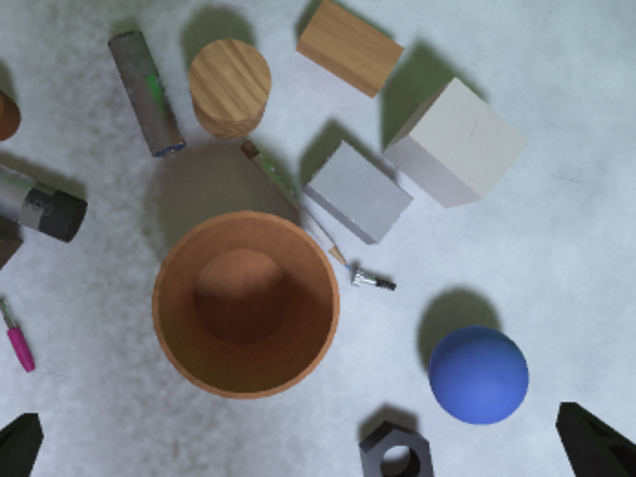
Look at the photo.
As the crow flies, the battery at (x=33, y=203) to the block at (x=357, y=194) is 0.178 m.
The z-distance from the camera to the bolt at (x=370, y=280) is 0.384 m.
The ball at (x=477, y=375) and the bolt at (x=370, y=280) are 0.084 m apart.
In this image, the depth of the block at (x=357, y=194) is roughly 0.362 m.
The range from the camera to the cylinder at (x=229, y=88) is 0.334 m.
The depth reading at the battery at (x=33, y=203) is 0.340 m.
